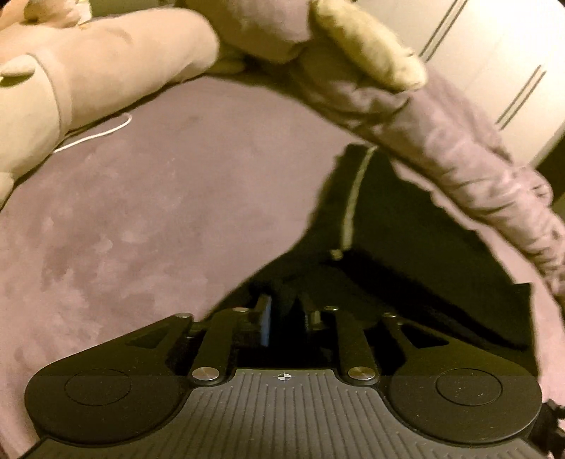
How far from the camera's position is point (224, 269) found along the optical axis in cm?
20.5

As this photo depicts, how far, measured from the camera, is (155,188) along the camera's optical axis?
225 millimetres

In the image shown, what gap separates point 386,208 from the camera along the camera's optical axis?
320 millimetres

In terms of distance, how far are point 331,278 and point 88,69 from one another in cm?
34.4

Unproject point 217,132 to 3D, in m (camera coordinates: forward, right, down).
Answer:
(0.318, -0.085, -0.129)

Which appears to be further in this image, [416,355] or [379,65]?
[379,65]

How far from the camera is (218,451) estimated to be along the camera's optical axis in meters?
0.036

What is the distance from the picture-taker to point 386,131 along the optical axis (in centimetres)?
46.8

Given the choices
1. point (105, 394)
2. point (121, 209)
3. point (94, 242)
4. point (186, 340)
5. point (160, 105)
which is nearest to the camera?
point (105, 394)

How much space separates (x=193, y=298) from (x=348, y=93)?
1.459 feet

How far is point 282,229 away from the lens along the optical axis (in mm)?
257

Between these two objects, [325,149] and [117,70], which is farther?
[325,149]

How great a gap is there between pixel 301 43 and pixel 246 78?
0.139m

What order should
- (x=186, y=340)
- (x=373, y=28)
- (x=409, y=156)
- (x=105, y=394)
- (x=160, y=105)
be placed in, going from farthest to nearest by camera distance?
(x=409, y=156), (x=373, y=28), (x=160, y=105), (x=186, y=340), (x=105, y=394)

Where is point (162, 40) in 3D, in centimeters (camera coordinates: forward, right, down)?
(26.2, -16.5, -26.3)

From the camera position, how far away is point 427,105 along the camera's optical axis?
44.3cm

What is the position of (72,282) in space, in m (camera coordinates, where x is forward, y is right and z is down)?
(0.145, -0.154, 0.037)

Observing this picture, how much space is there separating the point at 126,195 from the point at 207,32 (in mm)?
334

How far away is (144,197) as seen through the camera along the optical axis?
21.4 centimetres

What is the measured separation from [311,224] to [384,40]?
399mm

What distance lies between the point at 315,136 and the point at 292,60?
21.2 cm

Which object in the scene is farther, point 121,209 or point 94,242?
point 121,209

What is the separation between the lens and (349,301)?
22.9 cm
